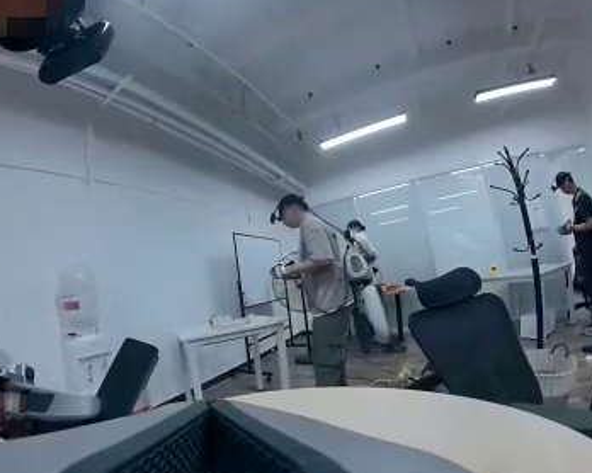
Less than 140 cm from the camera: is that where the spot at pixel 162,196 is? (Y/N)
N

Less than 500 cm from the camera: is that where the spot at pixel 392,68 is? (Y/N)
Y

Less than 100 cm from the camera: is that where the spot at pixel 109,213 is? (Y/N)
N

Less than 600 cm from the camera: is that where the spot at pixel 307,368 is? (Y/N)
Y

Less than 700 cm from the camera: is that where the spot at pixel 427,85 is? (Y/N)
Y

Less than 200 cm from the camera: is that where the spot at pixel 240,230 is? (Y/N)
N

